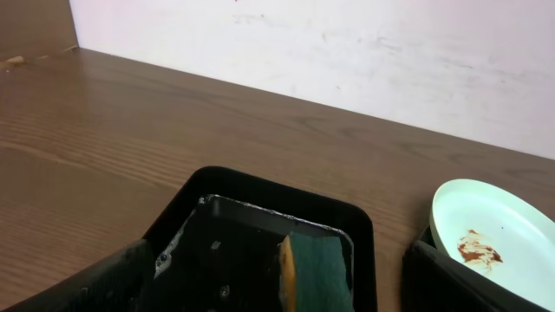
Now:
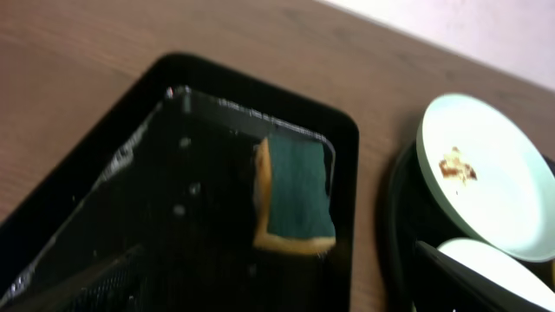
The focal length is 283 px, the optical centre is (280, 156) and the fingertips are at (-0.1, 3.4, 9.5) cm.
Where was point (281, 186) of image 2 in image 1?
[304, 282]
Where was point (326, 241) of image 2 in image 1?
out of view
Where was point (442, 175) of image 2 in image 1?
[464, 259]
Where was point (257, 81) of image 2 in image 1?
[277, 185]
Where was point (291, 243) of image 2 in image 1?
out of view
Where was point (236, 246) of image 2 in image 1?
out of view
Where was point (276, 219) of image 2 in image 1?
out of view
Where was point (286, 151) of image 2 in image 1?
[307, 247]
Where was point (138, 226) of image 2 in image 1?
out of view
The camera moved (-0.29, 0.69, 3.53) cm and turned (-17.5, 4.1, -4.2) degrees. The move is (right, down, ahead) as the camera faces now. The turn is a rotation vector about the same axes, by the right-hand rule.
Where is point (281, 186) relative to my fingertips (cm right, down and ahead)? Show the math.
Match in image 1: (304, 282)
Lens distortion: small
Without the rotation = (304, 282) rotated by (17.5, -4.1, 4.2) degrees = (277, 189)
Disparity in x = 277 - 281 = -4 px, too small to triangulate
Depth by eye ≈ 20.8 cm
Right of the camera = (x - centre x) · depth / focal length = (281 - 280) · 20.8 / 283 = 0.1 cm
Down from the camera = (y - centre y) · depth / focal length = (186 - 156) · 20.8 / 283 = 2.2 cm
Offset = (right, down, depth) - fingertips = (0.1, 2.2, 20.8) - (-0.1, 3.4, 9.5) = (0.2, -1.2, 11.3) cm
Between the fingers? no
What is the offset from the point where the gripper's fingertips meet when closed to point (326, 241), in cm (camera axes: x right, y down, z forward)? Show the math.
Match in image 1: out of view, so can't triangulate
Depth by eye ≈ 19.5 cm
Right of the camera = (x - centre x) · depth / focal length = (326 - 280) · 19.5 / 283 = 3.2 cm
Down from the camera = (y - centre y) · depth / focal length = (241 - 156) · 19.5 / 283 = 5.9 cm
Offset = (right, down, depth) - fingertips = (3.2, 5.9, 19.5) - (-0.1, 3.4, 9.5) = (3.3, 2.5, 10.0) cm
Between the fingers? no
